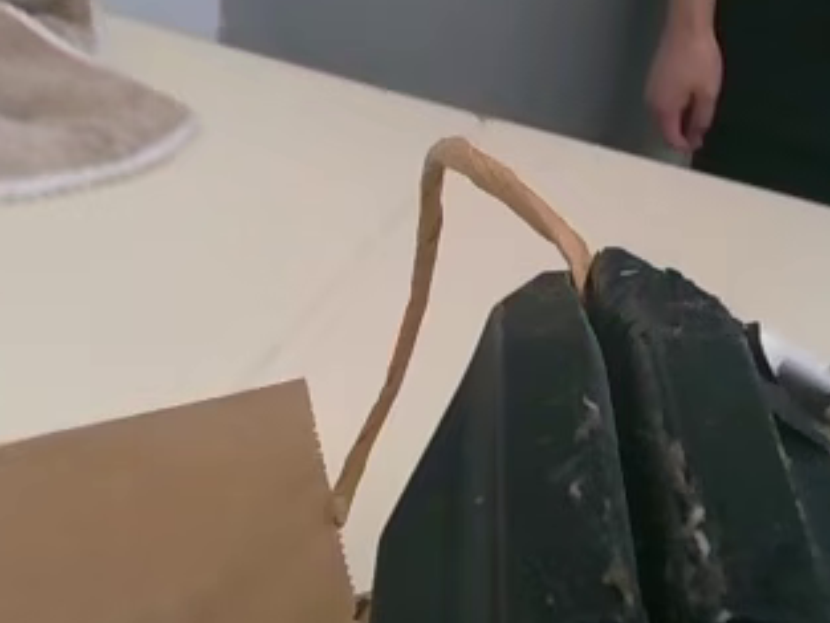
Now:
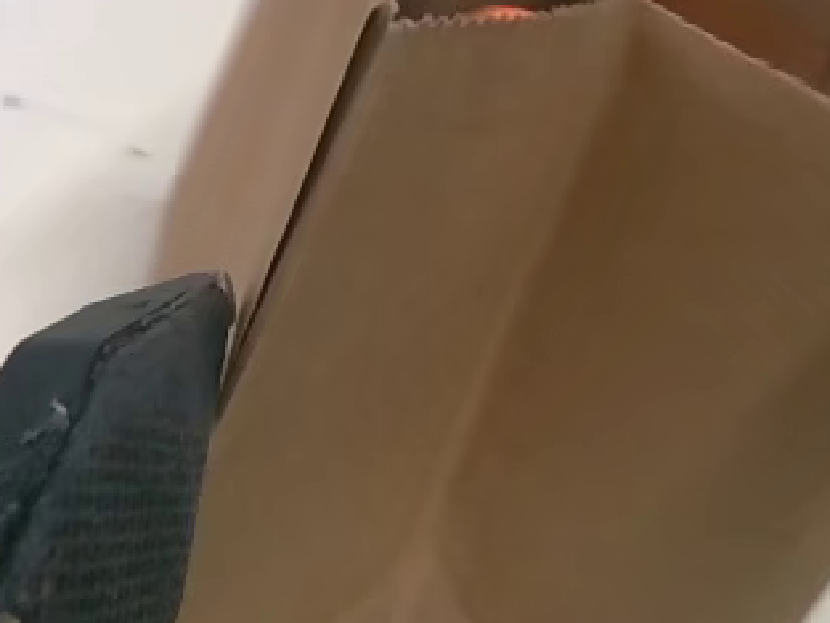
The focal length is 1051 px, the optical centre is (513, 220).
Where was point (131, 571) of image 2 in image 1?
on the gripper
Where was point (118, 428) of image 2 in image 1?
on the gripper
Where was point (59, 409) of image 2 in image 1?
on the gripper
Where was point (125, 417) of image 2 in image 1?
on the gripper
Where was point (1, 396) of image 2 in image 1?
on the gripper
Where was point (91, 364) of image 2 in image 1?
on the gripper
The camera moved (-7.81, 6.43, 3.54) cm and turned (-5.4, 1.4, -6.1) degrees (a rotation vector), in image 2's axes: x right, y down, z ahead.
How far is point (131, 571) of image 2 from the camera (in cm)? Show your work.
Match in image 1: it moves with the camera, so can't triangulate
Depth ≈ 7.3 cm
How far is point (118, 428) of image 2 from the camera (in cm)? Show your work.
Match in image 1: it moves with the camera, so can't triangulate
Depth ≈ 7.1 cm
